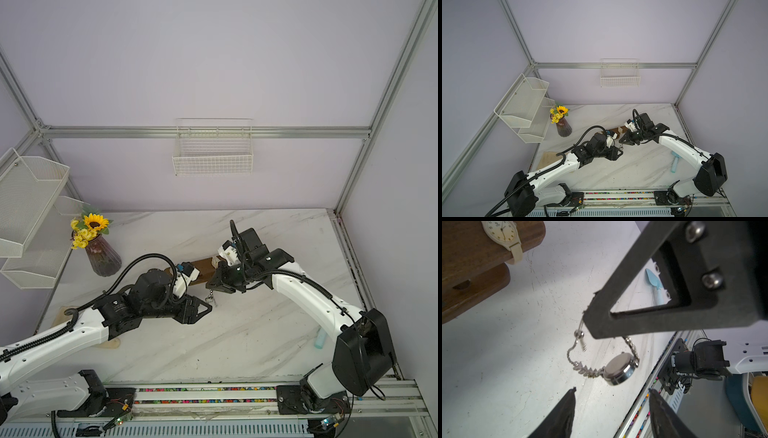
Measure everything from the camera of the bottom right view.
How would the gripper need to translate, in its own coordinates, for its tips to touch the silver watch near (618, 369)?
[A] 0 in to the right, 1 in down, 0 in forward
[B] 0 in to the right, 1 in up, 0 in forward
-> [B] 0 in to the right, 1 in up, 0 in forward
